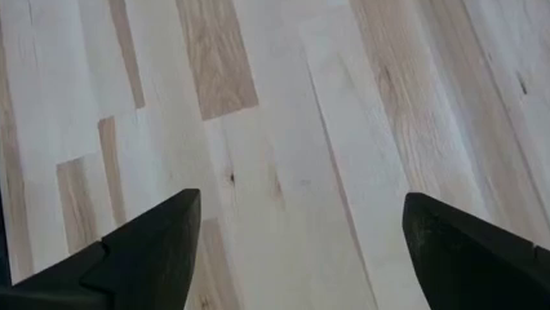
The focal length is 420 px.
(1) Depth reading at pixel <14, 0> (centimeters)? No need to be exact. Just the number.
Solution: 37
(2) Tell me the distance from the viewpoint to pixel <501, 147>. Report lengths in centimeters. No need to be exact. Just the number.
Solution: 29
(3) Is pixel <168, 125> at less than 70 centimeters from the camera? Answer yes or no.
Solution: yes
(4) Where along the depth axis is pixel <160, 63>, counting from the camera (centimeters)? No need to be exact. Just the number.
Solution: 34
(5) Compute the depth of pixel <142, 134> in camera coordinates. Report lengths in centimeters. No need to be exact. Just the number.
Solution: 33
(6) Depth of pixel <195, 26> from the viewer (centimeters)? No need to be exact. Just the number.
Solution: 34
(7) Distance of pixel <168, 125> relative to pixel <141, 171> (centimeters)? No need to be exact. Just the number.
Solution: 4
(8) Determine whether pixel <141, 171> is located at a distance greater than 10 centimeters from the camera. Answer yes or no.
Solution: yes
